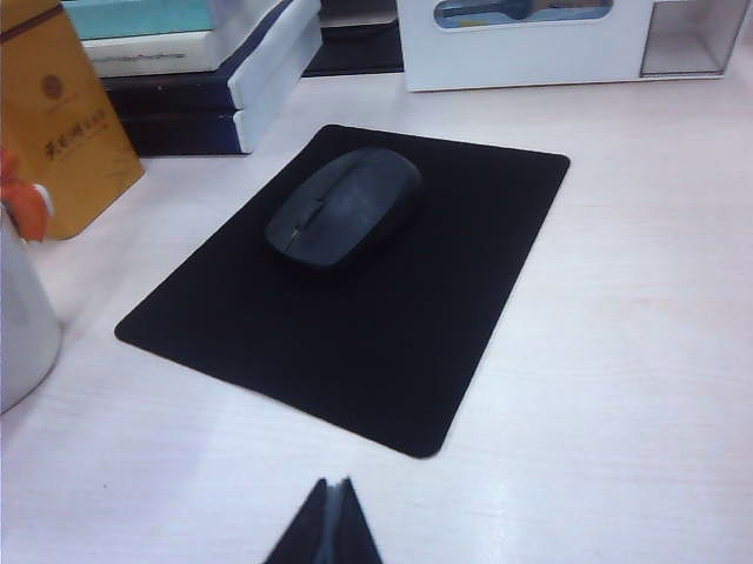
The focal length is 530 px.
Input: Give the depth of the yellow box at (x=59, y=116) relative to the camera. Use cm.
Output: 32.0 cm
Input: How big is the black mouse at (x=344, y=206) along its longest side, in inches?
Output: 3.5 in
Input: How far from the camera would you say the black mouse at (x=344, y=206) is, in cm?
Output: 28.3 cm
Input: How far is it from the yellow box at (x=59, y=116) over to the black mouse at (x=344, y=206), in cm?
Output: 18.5 cm
